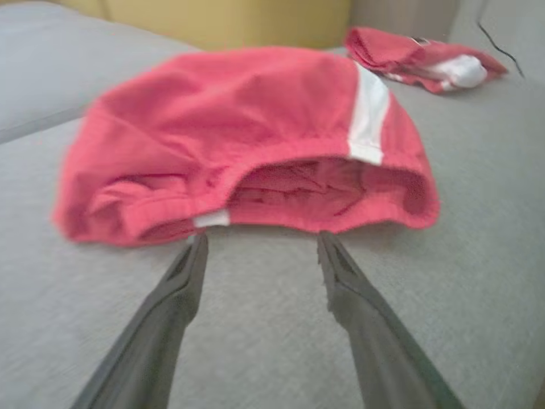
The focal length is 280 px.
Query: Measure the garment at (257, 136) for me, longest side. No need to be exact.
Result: 9 in
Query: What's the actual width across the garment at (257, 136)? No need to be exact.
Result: 4 in
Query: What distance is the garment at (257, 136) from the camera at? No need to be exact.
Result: 7 in
